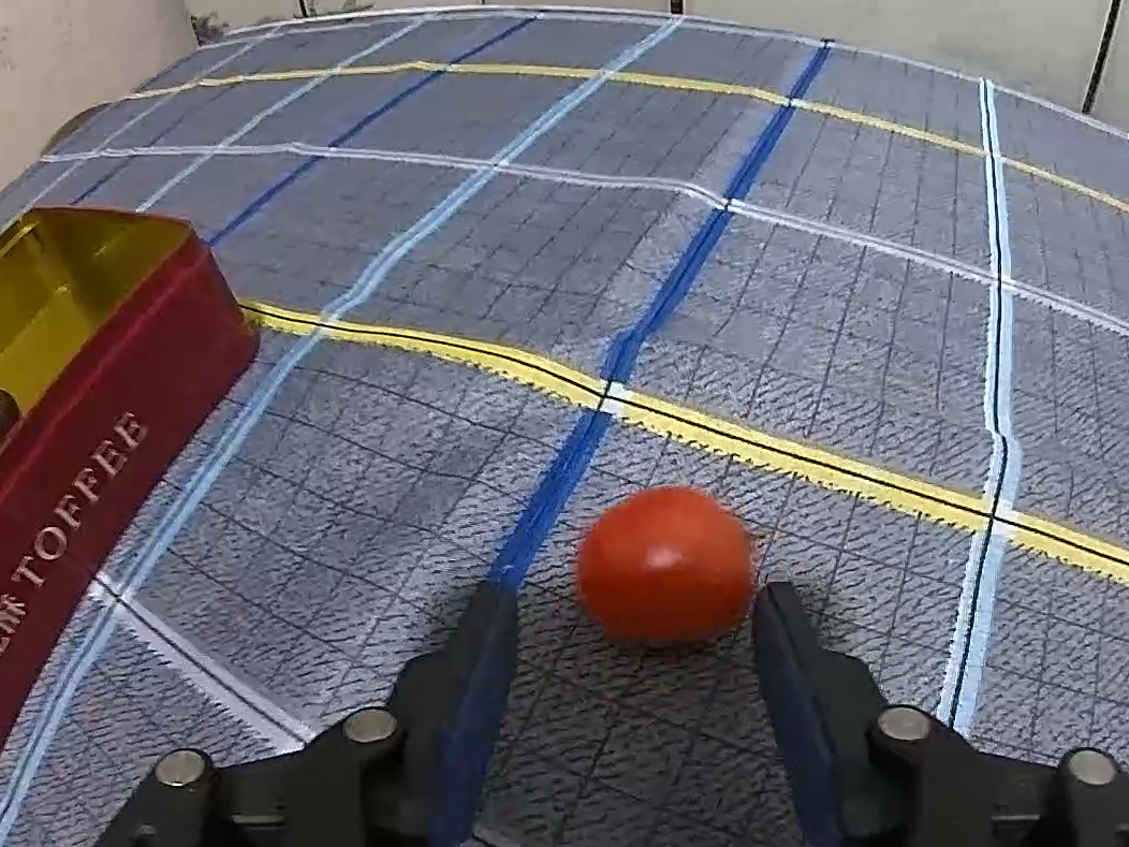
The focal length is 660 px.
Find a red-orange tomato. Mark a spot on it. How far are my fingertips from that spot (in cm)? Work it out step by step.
Where the fingertips would meet: at (638, 609), depth ≈ 12.9 cm
Red-orange tomato: at (664, 564), depth ≈ 11.5 cm
Forward = object depth - fingertip depth = 11.5 - 12.9 = -1.4 cm
Right of the fingertips ≈ 0.5 cm
Down from the fingertips ≈ -1.2 cm
Straight-line distance = sqrt(forward^2 + right^2 + down^2) = sqrt((-1.4)^2 + 0.5^2 + (-1.2)^2) = 1.9 cm
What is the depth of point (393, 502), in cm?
15.6
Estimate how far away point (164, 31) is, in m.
1.182
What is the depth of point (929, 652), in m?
0.127
